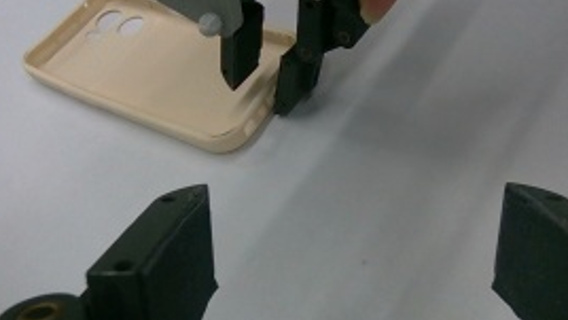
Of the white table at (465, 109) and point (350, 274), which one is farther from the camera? the white table at (465, 109)
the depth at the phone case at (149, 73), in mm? ~278 mm
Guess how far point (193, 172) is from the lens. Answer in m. ~0.229 m
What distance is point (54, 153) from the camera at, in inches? ~10.2 in
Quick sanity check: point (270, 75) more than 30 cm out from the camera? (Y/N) N
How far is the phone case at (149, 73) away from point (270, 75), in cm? ~7.5 cm
